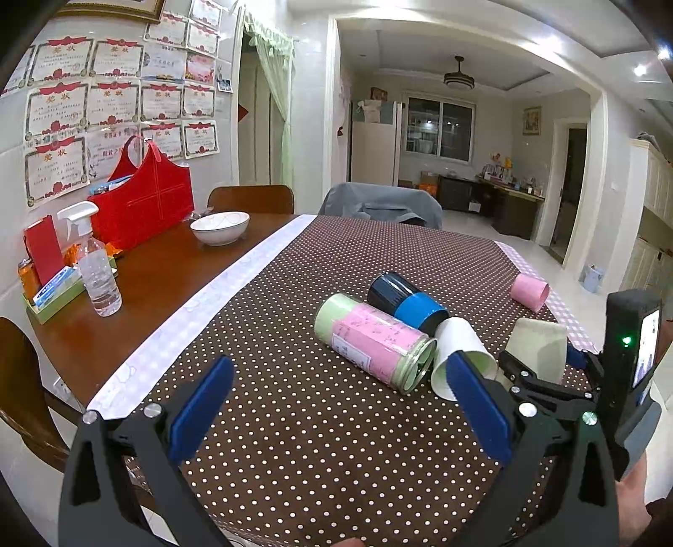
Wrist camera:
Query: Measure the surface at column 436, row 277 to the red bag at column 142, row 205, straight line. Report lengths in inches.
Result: 35.1 inches
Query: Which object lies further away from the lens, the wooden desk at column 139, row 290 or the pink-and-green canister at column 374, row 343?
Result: the wooden desk
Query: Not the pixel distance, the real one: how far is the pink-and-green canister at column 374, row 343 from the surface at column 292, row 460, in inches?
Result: 5.6 inches
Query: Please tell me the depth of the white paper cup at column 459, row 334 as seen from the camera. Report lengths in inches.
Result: 10.5 inches
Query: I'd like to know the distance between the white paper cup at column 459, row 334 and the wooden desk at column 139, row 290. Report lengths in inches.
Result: 22.7 inches
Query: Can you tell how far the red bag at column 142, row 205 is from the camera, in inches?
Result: 25.3 inches
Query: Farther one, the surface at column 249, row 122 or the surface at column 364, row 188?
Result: the surface at column 249, row 122
